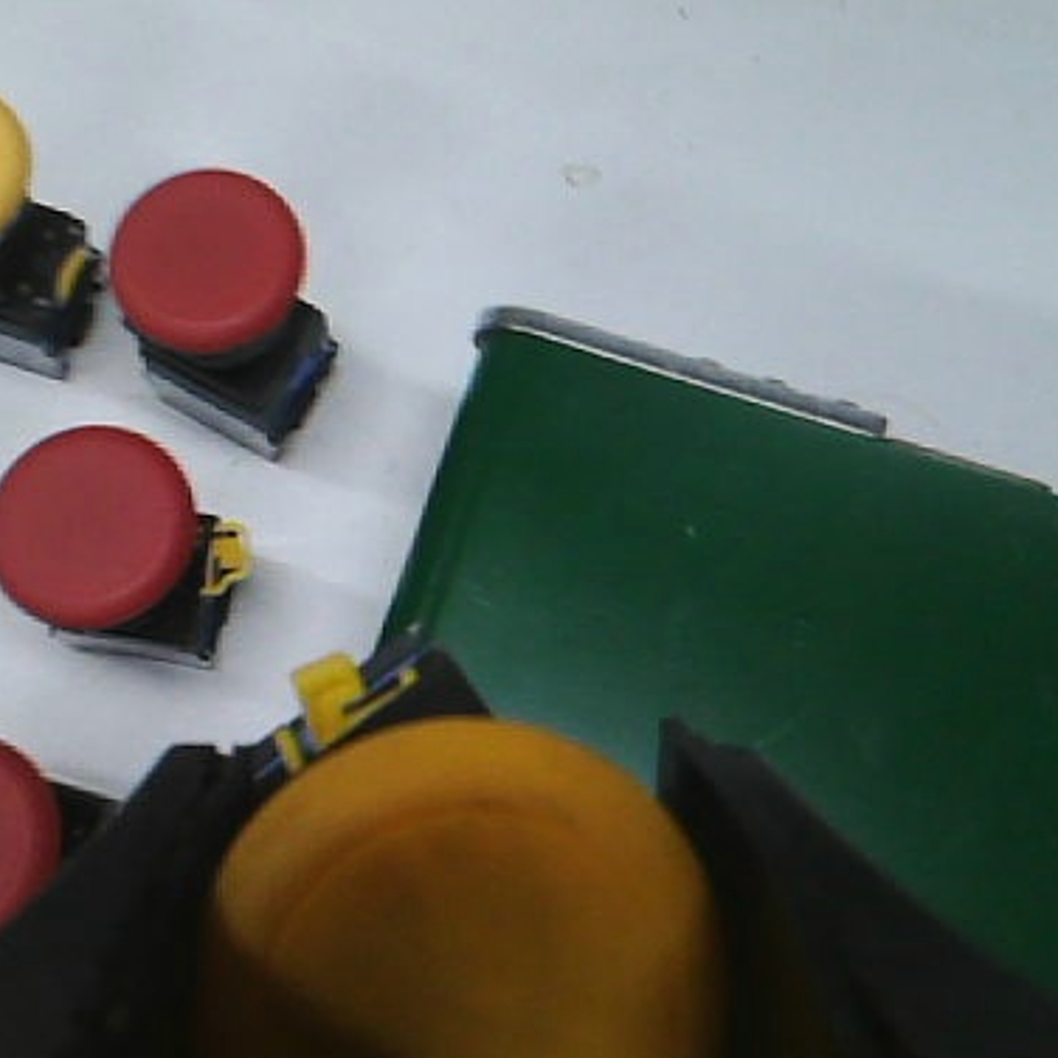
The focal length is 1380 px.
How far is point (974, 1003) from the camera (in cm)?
7.9
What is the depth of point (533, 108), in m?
0.356
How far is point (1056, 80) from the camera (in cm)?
36.2
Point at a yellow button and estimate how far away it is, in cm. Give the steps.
Pixel: (465, 963)
Opposite edges: (204, 987), (718, 987)
Span in pixels = 718 − 204 = 514 px
Actual span ≈ 3.7 cm
Depth = focal length × actual span ÷ span in pixels = 1380 × 3.7 ÷ 514 = 9.9 cm
